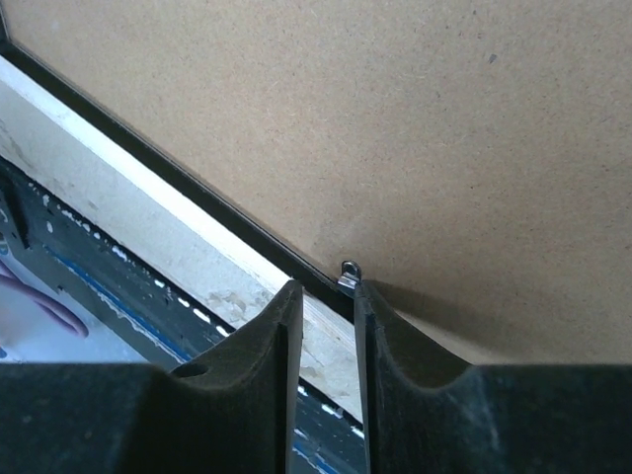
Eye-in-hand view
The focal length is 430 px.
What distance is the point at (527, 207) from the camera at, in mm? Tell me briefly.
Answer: The camera is separated from the point at (527, 207) by 103 millimeters.
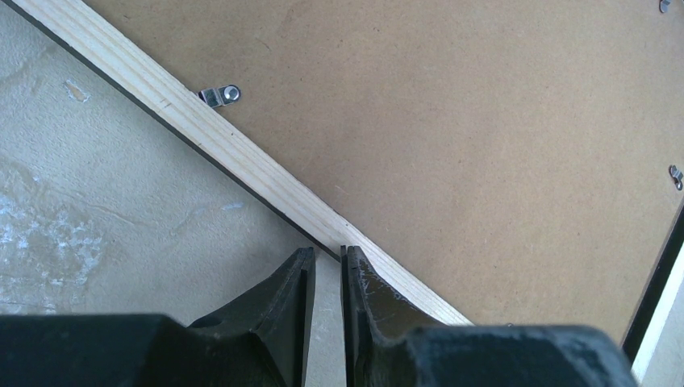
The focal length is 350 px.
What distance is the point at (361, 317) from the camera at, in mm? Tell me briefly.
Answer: The camera is separated from the point at (361, 317) by 76 millimeters.
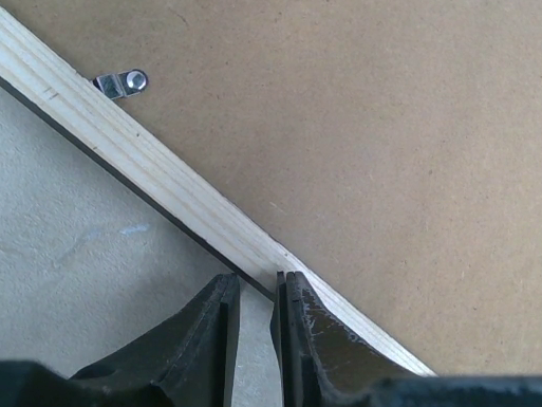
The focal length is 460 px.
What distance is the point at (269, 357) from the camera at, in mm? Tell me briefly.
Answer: The camera is separated from the point at (269, 357) by 168 millimeters.
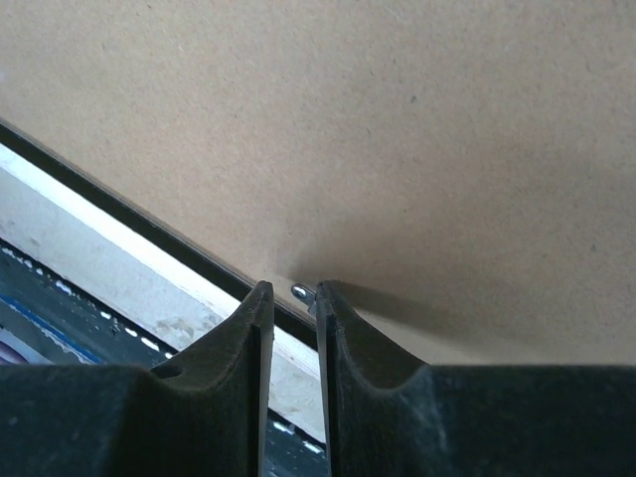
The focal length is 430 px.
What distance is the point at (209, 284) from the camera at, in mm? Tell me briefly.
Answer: The camera is separated from the point at (209, 284) by 171 millimeters.
